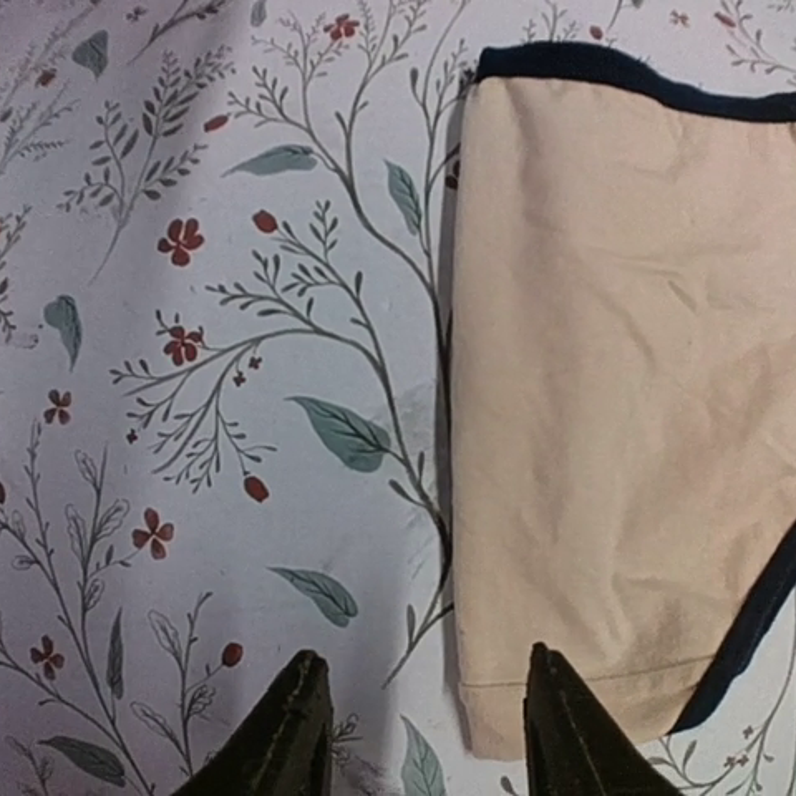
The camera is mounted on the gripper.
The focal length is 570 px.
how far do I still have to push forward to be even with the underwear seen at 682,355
Close to 8.8 cm.

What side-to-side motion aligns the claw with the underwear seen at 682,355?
Best guess: 7.7 cm to the right.

